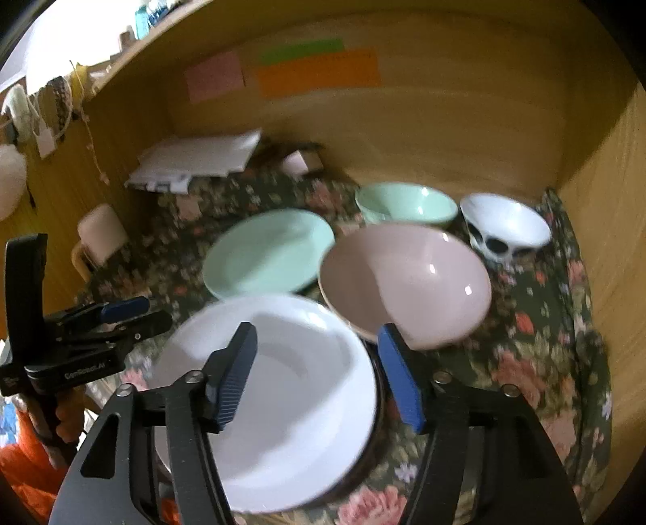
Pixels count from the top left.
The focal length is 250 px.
Q1. What's the distance from my viewpoint to the white plate at (291, 387)? Tell me briefly.
A1. The depth at the white plate at (291, 387) is 0.191 meters.

Q2. i need the depth for the mint plate at (266, 250)
Answer in a sentence.
A2. The distance between the lens and the mint plate at (266, 250) is 0.353 meters.

Q3. From where this photo was taken, how far away is the mint bowl at (403, 203)? Answer in a sentence.
A3. The mint bowl at (403, 203) appears at a camera distance of 0.375 meters.

